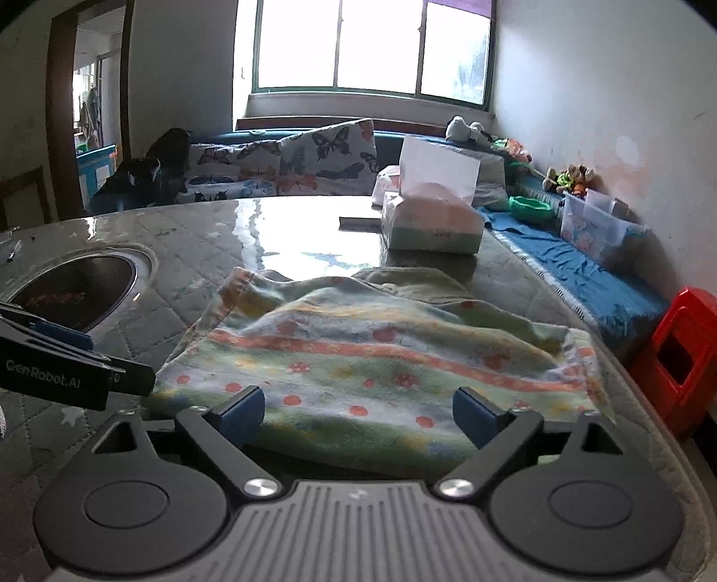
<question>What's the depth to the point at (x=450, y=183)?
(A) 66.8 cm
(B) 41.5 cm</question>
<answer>B</answer>
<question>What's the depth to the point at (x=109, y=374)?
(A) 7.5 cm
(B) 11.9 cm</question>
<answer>B</answer>
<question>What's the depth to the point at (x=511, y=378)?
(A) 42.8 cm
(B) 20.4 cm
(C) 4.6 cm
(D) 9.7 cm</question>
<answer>B</answer>
